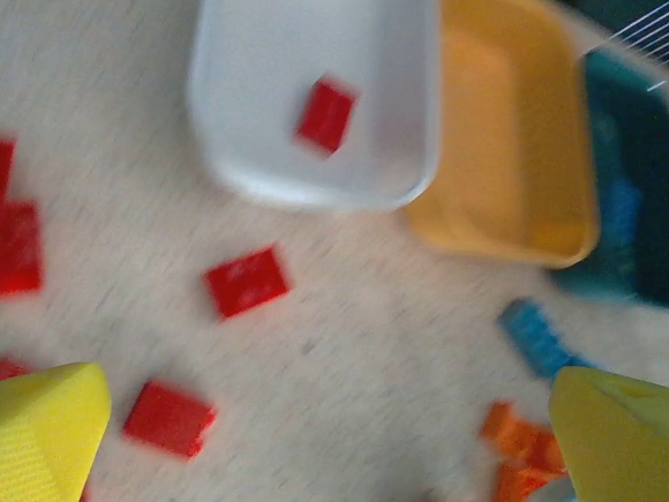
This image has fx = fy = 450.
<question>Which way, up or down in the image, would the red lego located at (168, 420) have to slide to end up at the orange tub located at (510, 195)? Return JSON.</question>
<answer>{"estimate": "up"}</answer>
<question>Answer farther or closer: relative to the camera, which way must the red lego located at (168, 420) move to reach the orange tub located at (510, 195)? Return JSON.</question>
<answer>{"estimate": "farther"}</answer>
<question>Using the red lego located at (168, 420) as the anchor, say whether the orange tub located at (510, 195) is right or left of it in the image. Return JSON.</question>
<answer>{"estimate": "right"}</answer>
